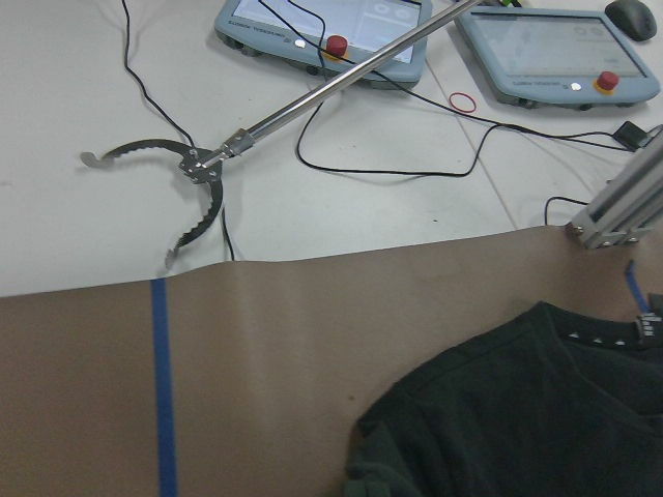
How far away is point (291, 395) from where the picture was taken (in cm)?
32.6

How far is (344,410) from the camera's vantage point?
0.327 meters

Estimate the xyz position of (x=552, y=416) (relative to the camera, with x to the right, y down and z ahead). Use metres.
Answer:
(0.160, 0.120, 0.349)

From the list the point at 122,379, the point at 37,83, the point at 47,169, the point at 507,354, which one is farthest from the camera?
the point at 37,83

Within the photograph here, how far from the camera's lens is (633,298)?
0.425 m

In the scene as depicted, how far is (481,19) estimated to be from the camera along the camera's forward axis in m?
0.785

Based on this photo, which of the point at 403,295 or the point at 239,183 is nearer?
the point at 403,295

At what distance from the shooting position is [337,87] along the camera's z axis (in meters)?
0.606

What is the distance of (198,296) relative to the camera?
351 mm

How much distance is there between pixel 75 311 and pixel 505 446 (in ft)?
1.016

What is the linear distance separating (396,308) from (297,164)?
270 millimetres

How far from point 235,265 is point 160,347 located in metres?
0.081

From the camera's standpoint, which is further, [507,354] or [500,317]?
[500,317]

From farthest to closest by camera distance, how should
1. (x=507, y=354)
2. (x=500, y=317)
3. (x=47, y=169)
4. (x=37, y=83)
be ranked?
(x=37, y=83), (x=47, y=169), (x=500, y=317), (x=507, y=354)

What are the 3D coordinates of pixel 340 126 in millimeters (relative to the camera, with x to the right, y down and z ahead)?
(11, -163, 631)

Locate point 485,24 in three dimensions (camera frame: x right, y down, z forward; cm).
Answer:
(24.8, -36.8, 78.0)

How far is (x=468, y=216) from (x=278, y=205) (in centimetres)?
23.0

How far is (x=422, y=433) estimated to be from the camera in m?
0.317

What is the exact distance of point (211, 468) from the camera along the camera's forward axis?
0.958 feet

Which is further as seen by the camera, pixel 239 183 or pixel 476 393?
pixel 239 183

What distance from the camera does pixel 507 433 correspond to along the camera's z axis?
33.7 centimetres

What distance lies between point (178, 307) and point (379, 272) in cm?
15.7

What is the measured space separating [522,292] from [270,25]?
0.500m
